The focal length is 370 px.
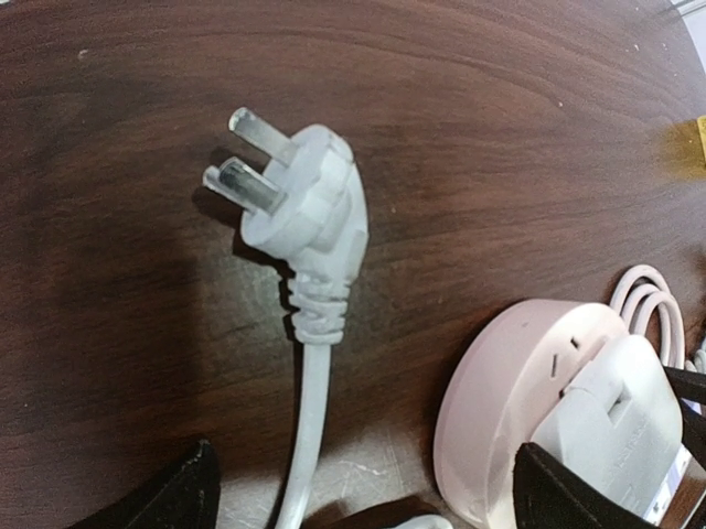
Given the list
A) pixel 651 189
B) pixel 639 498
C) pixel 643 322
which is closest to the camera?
pixel 639 498

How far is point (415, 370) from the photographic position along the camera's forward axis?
4.79 inches

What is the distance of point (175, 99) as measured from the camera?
0.09m

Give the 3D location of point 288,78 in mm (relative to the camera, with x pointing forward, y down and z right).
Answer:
(108, -64, -24)

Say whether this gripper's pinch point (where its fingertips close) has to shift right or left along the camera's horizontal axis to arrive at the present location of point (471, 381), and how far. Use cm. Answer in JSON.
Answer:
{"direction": "right", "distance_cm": 3.4}

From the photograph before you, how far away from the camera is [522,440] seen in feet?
0.33

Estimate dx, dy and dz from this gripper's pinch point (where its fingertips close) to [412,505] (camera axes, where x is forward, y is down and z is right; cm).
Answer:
(2.7, 3.3, 1.7)

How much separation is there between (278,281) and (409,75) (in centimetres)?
9.0

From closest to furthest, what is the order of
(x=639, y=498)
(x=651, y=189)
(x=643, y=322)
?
1. (x=639, y=498)
2. (x=643, y=322)
3. (x=651, y=189)

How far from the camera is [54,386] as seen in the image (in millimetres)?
78

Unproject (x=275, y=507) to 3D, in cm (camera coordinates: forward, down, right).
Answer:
(10.1, 7.5, -2.8)

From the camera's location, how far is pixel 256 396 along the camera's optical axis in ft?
0.33

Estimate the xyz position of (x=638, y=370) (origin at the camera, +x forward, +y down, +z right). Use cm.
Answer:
(10.1, 3.3, 9.5)

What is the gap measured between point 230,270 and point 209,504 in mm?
67

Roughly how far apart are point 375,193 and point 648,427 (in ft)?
0.41

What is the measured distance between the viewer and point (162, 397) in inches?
3.58

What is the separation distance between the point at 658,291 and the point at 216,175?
242 mm

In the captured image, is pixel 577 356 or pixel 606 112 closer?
pixel 577 356

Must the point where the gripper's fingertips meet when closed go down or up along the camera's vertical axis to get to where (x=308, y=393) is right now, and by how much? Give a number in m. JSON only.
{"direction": "up", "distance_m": 0.020}

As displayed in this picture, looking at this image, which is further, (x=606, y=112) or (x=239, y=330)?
(x=606, y=112)

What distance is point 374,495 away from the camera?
11.4cm

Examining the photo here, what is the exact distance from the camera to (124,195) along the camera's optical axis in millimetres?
89

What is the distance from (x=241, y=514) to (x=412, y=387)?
0.234ft

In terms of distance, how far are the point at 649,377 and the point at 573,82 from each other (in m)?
0.16

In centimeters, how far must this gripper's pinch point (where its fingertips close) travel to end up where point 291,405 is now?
2.9

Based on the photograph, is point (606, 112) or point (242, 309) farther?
point (606, 112)

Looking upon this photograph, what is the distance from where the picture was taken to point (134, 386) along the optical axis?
8.8cm
